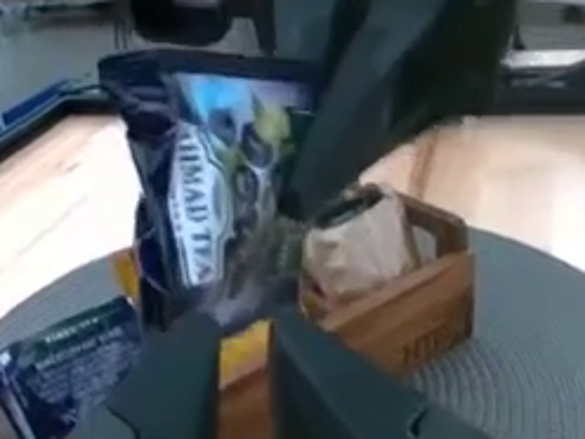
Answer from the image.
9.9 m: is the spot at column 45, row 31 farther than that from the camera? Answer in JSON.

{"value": false}

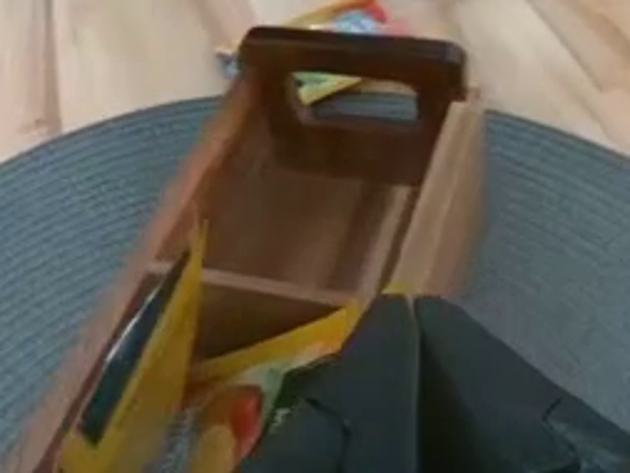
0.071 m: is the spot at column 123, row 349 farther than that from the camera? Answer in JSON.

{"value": true}

